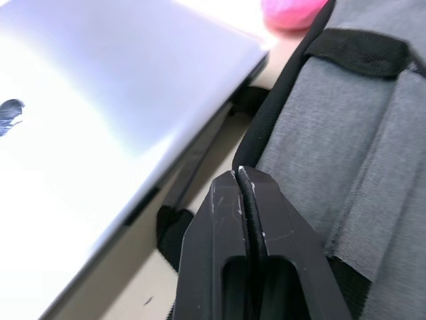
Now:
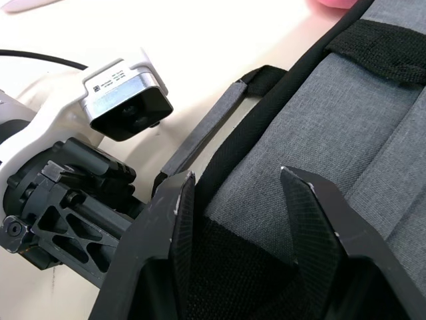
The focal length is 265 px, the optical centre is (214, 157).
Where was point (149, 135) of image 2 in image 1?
hidden
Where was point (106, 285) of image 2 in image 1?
on the gripper
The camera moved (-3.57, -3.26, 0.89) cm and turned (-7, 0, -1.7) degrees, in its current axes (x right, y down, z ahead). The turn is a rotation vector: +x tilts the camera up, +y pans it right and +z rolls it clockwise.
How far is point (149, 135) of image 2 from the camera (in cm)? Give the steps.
Same point in image 1: hidden, so can't triangulate
Estimated depth ≈ 21.7 cm
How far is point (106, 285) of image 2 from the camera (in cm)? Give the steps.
Same point in image 1: it moves with the camera, so can't triangulate
Estimated depth ≈ 5.6 cm
